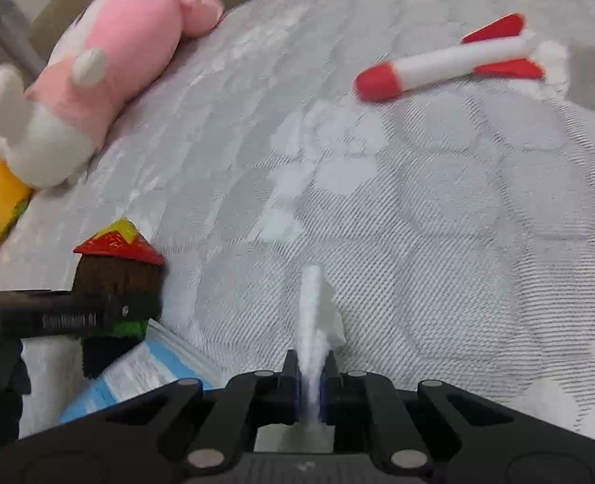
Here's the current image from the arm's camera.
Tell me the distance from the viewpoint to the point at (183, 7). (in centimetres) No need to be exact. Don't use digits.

Forty-eight centimetres

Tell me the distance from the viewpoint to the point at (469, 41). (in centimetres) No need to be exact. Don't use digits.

Twenty-four centimetres

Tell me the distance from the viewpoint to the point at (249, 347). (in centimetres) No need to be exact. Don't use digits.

Twenty-one centimetres

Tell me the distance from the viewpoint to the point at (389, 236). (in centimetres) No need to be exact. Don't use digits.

Twenty-one centimetres

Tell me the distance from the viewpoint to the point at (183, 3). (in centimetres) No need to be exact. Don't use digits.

Forty-seven centimetres

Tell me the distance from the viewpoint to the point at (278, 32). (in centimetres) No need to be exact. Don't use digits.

Forty-four centimetres

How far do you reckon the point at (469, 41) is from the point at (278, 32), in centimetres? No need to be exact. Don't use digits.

Thirty centimetres

